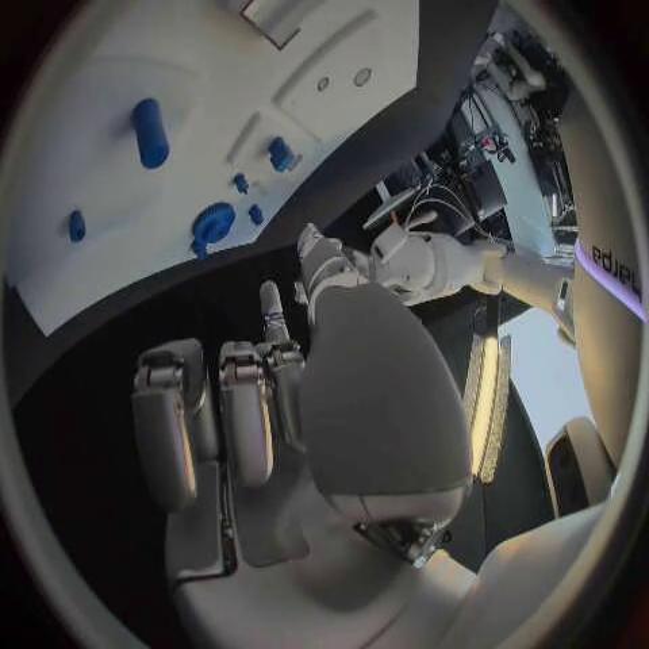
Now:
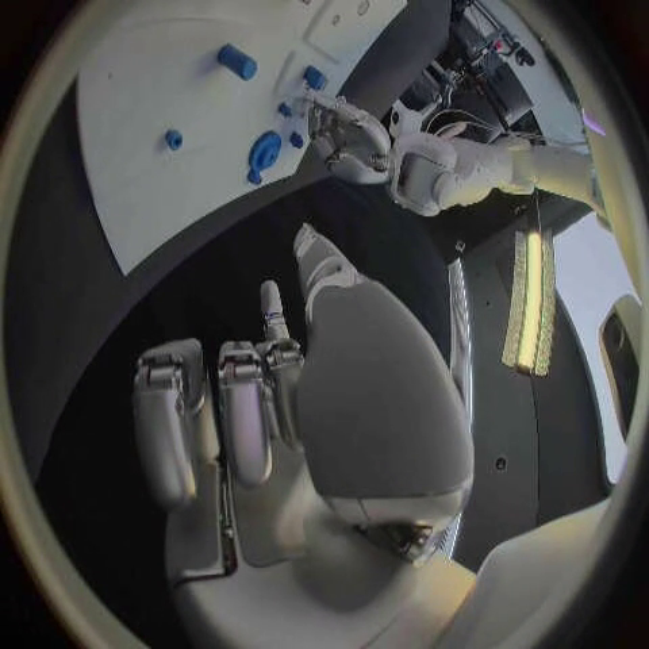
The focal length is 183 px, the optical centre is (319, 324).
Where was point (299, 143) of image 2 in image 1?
[258, 217]
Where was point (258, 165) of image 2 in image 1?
[203, 238]
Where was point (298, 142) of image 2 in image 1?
[257, 216]
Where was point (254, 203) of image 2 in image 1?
[204, 266]
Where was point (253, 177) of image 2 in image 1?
[197, 248]
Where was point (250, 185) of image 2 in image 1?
[194, 255]
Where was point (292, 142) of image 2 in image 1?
[251, 215]
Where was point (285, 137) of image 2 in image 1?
[241, 209]
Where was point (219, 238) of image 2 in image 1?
[158, 298]
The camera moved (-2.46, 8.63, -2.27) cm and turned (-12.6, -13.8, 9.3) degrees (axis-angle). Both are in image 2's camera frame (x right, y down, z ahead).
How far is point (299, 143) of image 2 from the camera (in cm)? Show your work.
In image 1: (258, 217)
Lens distortion: too large to triangulate
Depth ≈ 26.8 cm
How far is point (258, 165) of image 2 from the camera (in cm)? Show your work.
In image 1: (203, 238)
Lens distortion: too large to triangulate
Depth ≈ 24.5 cm
